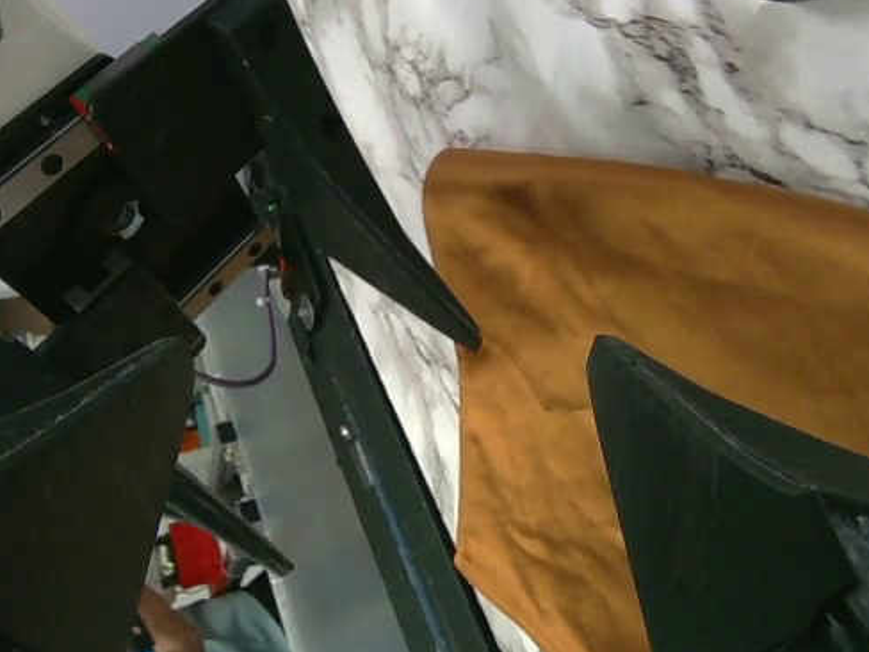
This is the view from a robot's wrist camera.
The brown napkin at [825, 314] lies roughly 117 millimeters from the fingertips.
